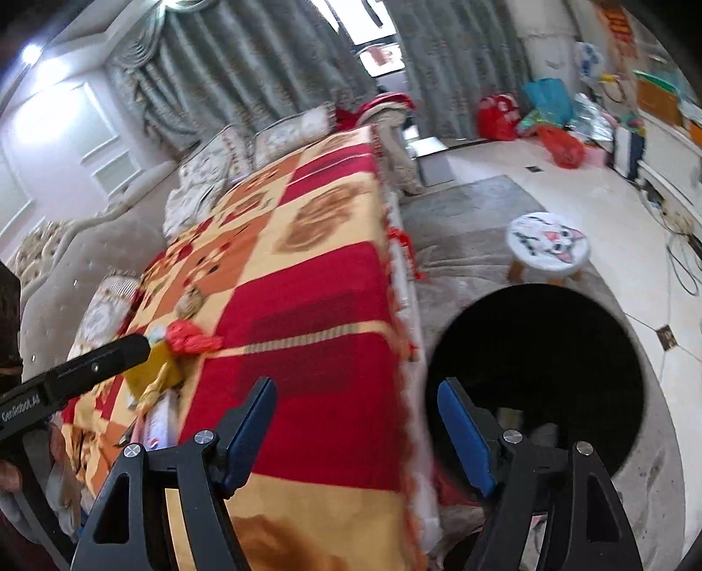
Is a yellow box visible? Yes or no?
yes
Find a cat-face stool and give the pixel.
(549, 246)
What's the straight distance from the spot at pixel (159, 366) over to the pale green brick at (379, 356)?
There isn't a pale green brick in this view.
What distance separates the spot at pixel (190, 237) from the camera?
It's about 118.0cm away.
